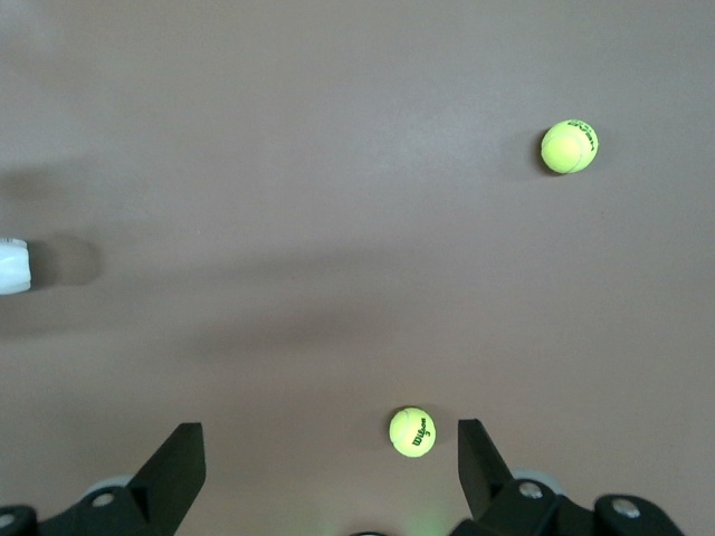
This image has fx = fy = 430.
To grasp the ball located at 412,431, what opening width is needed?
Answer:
About 6.9 cm.
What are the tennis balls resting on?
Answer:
The tennis balls are resting on a plain greyish surface.
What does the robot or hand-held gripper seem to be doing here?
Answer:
It seems to be getting ready to pick up a tennis ball.
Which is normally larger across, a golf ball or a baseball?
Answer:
A baseball
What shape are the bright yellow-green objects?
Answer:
Round, like spheres
